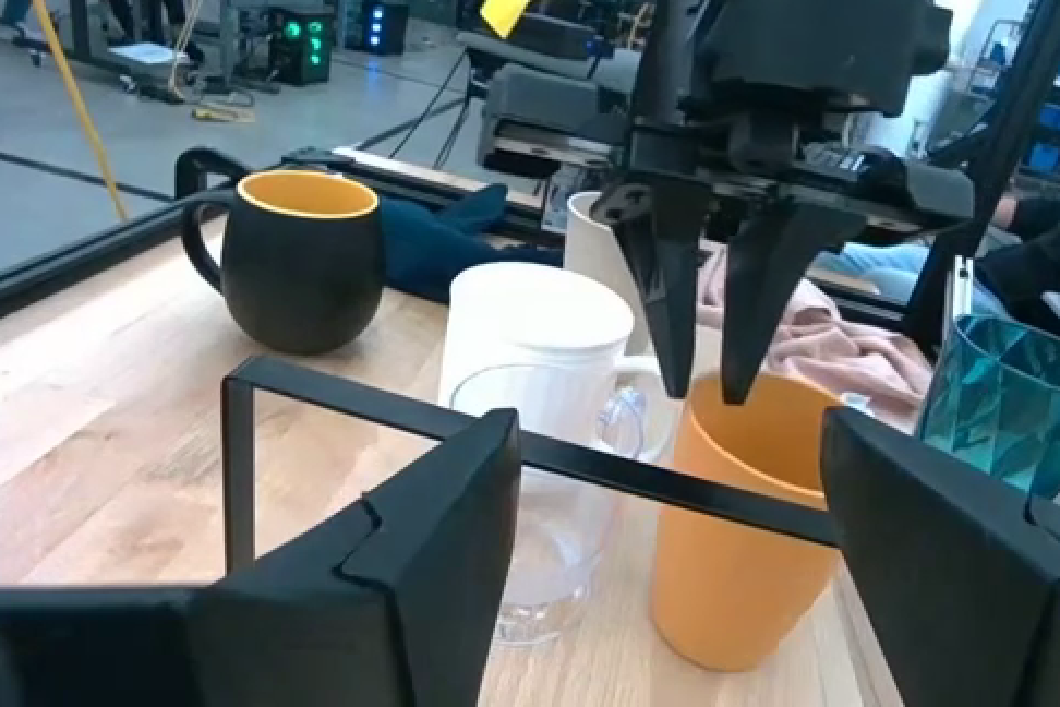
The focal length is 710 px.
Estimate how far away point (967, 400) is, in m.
0.366
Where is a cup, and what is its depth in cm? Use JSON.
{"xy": [1028, 402], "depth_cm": 34.5}
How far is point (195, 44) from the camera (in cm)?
424.6
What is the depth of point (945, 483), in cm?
7.8
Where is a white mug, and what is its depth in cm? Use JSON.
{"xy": [539, 315], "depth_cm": 31.1}
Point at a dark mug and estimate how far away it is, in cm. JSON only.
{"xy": [295, 280], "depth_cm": 44.9}
